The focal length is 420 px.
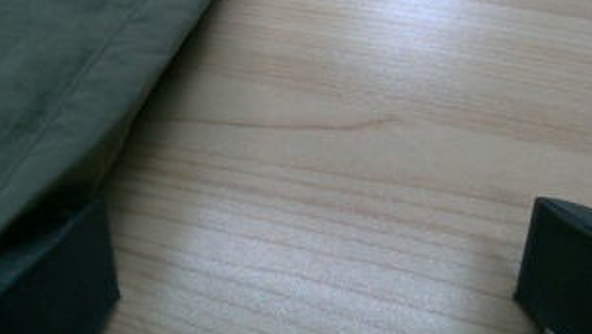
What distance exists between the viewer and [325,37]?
133mm

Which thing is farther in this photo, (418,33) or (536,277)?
(418,33)

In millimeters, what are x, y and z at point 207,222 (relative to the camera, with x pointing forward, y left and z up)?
(102, 22, -14)

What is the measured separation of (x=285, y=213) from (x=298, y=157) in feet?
0.054

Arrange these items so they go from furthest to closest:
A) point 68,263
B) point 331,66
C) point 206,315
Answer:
1. point 331,66
2. point 206,315
3. point 68,263

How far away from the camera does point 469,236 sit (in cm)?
10.1

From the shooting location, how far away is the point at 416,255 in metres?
0.098

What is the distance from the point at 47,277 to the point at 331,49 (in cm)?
9.9

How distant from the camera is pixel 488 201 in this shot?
4.16 inches

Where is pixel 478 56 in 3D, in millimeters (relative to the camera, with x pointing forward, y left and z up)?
(129, -55, 33)

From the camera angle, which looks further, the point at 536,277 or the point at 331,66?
the point at 331,66

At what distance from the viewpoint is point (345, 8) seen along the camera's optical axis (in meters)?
0.139

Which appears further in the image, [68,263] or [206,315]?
[206,315]

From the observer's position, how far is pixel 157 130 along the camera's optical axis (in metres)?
0.115

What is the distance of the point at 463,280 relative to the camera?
0.096 metres

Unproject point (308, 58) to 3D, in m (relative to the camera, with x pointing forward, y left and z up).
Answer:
(0.129, -0.004, 0.032)

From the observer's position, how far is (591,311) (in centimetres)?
6.8

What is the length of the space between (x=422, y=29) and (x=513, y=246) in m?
0.072

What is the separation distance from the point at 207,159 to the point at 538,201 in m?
0.076

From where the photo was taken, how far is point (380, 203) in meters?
0.105

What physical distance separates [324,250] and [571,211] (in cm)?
5.0

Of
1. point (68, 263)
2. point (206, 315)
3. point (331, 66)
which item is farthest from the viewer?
point (331, 66)

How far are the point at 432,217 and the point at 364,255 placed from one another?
0.020m
